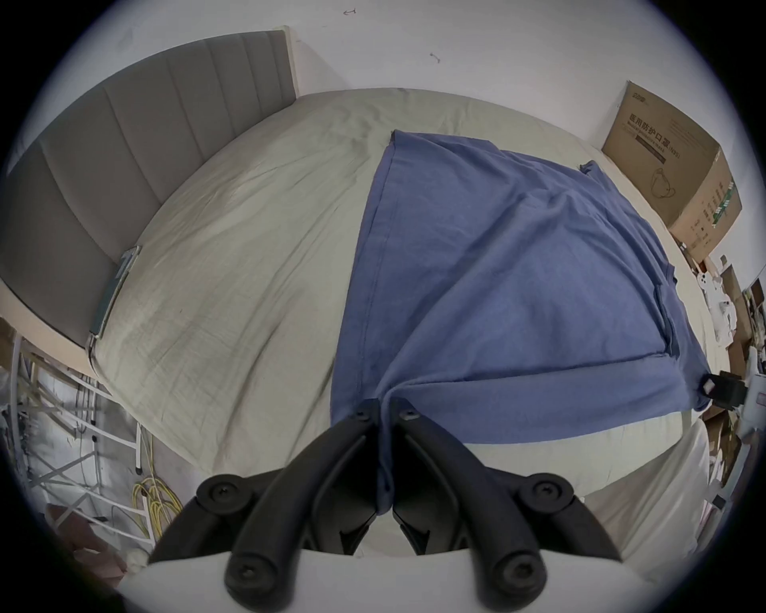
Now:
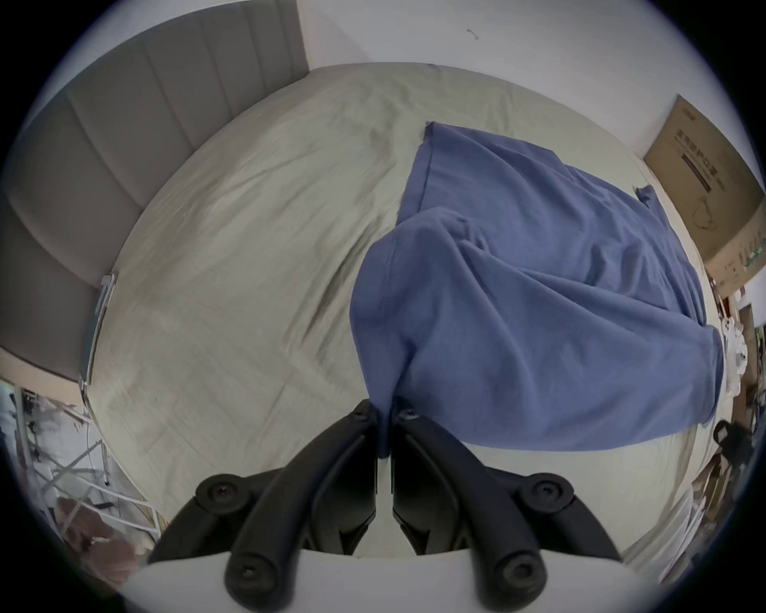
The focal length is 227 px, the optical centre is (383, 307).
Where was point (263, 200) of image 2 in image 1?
[278, 183]
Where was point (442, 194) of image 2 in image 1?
[400, 171]
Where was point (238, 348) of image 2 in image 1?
[263, 259]
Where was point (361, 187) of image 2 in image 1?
[347, 172]
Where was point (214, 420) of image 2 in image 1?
[235, 309]
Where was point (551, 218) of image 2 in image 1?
[482, 178]
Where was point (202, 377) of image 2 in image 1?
[229, 283]
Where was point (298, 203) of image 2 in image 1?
[304, 183]
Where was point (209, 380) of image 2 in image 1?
[236, 284]
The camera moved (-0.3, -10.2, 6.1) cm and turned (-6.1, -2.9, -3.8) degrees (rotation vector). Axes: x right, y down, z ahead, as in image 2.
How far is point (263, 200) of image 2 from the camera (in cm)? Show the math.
Same point in image 1: (278, 183)
Lens distortion: too large to triangulate
Depth ~ 18.5 cm
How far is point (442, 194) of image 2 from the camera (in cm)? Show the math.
Same point in image 1: (400, 171)
Lens distortion: too large to triangulate
Depth ~ 17.6 cm
